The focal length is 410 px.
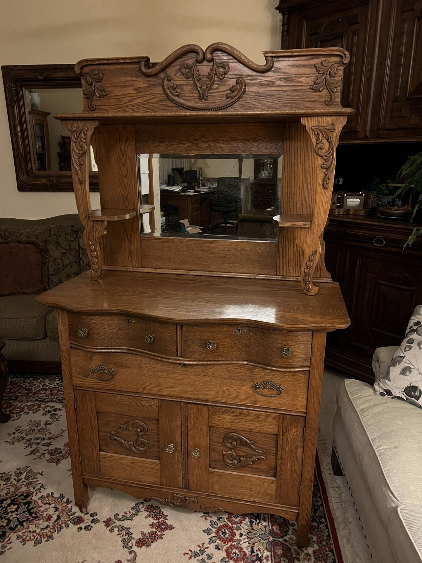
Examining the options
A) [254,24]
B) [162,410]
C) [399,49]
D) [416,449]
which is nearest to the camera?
[416,449]

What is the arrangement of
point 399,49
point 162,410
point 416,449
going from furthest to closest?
1. point 399,49
2. point 162,410
3. point 416,449

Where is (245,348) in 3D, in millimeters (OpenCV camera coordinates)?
(121, 235, 1430)

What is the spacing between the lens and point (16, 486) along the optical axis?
1890mm

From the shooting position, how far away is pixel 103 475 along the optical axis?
1707 mm

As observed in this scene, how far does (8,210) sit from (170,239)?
2145 millimetres

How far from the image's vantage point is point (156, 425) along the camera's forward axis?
160cm

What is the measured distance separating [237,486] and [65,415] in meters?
1.31

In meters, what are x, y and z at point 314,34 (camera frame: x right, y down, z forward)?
(0.65, -1.54, 2.55)

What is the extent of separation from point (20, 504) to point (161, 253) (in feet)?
4.13

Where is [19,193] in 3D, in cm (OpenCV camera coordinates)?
(-154, -71, 328)

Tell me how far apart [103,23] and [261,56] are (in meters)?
1.13

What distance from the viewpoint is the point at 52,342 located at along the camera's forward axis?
107 inches

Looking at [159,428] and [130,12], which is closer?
[159,428]

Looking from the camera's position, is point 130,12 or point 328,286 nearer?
point 328,286

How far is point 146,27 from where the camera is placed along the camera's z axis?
280cm

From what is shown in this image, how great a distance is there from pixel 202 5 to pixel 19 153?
5.63 feet

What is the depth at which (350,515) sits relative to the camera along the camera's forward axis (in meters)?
1.72

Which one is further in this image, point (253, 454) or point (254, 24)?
point (254, 24)

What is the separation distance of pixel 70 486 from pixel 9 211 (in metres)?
2.32

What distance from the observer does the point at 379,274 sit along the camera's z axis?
8.08ft

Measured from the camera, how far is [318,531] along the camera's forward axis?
1658 mm

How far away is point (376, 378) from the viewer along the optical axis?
1.73 metres
